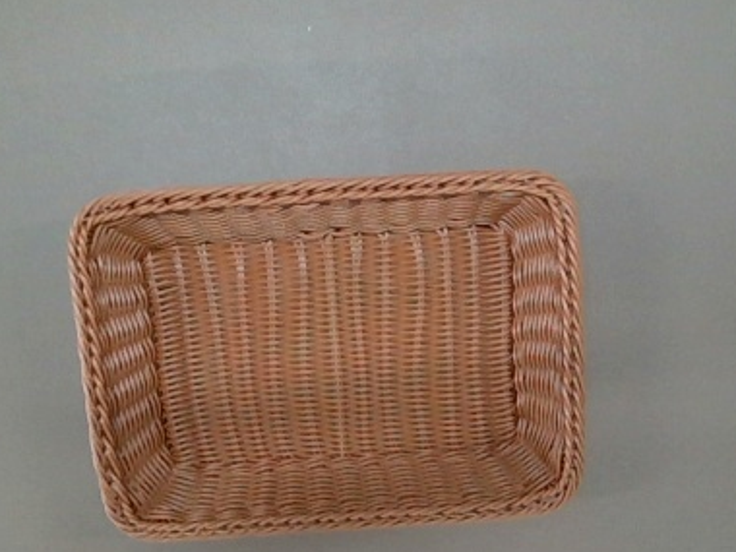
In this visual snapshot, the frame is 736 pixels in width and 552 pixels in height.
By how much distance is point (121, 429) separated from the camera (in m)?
0.523

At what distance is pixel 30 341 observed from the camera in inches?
22.22

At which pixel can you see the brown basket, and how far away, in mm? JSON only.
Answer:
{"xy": [101, 427], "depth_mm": 507}

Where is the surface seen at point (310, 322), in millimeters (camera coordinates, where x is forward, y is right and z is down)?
(568, -43, 36)

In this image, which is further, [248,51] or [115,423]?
[248,51]

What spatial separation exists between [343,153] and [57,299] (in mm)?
241

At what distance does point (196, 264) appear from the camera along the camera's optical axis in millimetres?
562

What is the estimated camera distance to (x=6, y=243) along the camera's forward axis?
0.559m

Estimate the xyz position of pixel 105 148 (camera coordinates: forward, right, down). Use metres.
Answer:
(0.556, -0.192, -0.093)

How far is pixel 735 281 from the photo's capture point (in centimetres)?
57.3

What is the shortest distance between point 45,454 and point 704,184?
0.542 meters

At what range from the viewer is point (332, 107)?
55.8 centimetres

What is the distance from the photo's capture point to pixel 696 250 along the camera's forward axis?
57.1 centimetres

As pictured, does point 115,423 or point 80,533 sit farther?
point 80,533

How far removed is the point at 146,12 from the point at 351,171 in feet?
0.603

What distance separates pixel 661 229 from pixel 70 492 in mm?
497

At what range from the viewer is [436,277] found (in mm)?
568
